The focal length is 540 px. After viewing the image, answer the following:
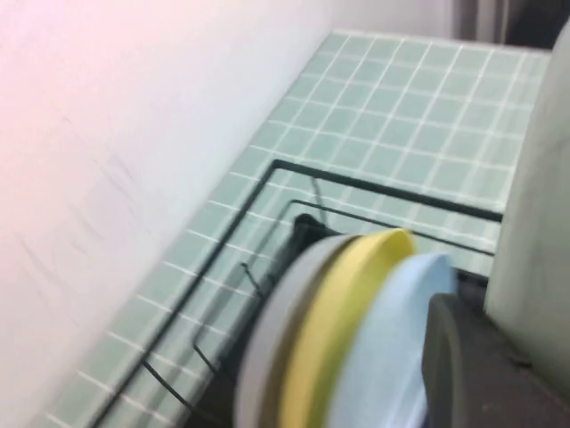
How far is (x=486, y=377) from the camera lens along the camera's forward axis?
7.9 cm

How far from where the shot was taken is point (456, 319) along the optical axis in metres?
0.099

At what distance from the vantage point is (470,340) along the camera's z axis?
91 millimetres

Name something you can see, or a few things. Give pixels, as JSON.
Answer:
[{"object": "yellow plate", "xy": [346, 321]}]

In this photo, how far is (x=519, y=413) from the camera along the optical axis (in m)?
0.069
